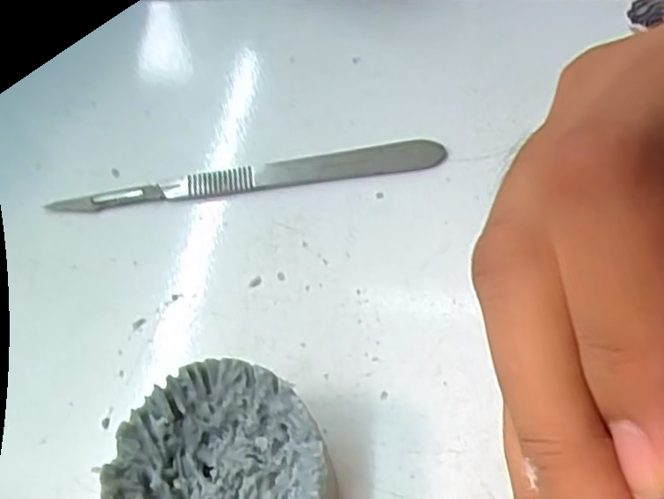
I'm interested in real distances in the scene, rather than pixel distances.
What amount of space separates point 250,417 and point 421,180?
106 mm

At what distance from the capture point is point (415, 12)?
0.308 m

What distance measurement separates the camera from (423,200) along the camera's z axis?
0.228 metres

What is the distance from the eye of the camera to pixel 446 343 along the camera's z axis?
0.197 meters

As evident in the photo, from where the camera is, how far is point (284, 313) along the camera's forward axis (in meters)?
0.206

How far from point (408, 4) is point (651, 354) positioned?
10.02 inches

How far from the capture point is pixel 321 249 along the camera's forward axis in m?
0.219

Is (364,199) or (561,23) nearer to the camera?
(364,199)

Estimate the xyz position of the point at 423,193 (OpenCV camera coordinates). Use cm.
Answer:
(3.2, -1.9, 23.0)

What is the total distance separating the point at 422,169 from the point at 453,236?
3.1cm

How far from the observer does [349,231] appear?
0.731 feet

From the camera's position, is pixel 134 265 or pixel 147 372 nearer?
pixel 147 372

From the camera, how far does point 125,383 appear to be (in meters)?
0.195

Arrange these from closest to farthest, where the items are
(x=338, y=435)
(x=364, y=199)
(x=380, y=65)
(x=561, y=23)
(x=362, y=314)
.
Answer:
(x=338, y=435)
(x=362, y=314)
(x=364, y=199)
(x=561, y=23)
(x=380, y=65)

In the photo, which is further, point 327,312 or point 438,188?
point 438,188

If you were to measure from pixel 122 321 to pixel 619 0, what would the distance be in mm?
249

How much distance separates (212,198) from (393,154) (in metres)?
0.066

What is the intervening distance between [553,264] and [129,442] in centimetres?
11.4

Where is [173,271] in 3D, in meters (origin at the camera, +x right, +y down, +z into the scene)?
(-0.051, 0.007, 0.216)

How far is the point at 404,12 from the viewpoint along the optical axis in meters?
0.309

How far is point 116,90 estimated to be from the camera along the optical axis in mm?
663

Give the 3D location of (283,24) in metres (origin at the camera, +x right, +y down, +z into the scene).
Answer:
(-0.024, -0.112, 0.331)

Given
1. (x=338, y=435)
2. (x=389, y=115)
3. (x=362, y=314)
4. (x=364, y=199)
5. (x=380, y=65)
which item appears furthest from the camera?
(x=389, y=115)
